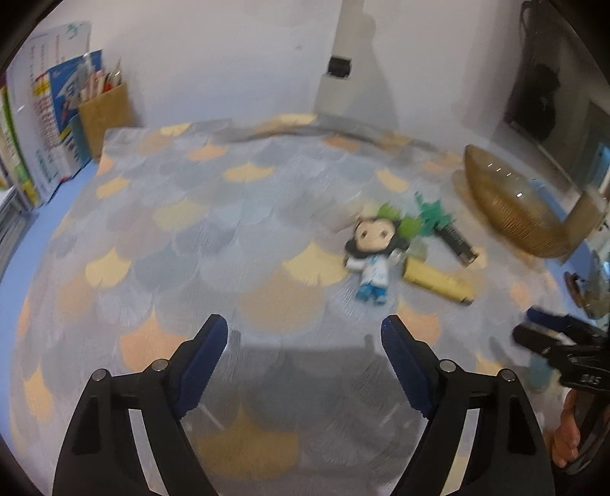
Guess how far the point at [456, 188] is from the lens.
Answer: about 0.329 m
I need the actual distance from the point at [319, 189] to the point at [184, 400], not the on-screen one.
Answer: about 0.230 m
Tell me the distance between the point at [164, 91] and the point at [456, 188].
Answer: about 0.540 m
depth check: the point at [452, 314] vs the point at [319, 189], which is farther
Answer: the point at [319, 189]
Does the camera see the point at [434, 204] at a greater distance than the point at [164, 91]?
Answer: no
